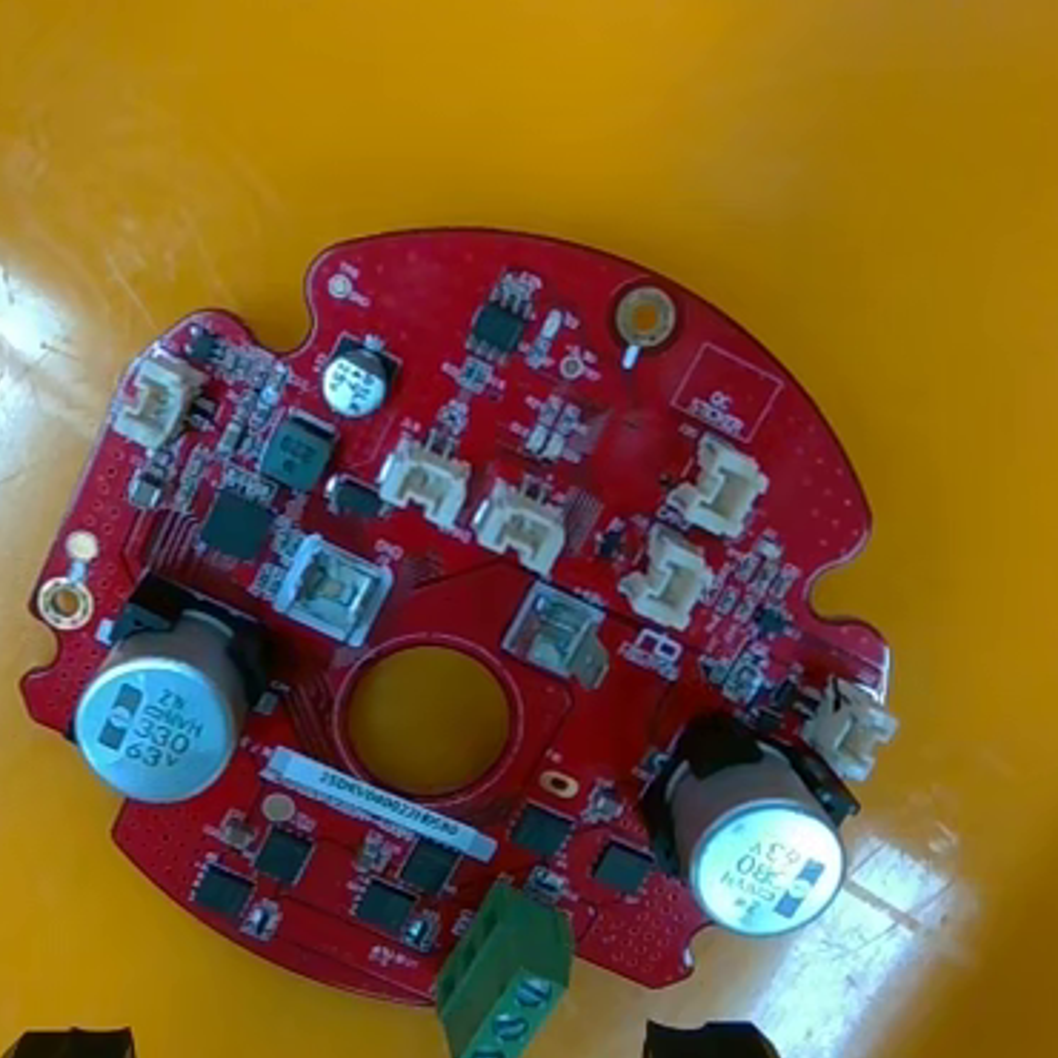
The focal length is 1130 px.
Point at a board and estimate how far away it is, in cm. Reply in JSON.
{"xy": [441, 627], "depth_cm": 12.3}
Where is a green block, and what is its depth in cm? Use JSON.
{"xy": [501, 1002], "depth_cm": 12.0}
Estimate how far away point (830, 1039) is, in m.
0.14
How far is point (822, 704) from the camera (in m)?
0.12
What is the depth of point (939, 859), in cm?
13.9
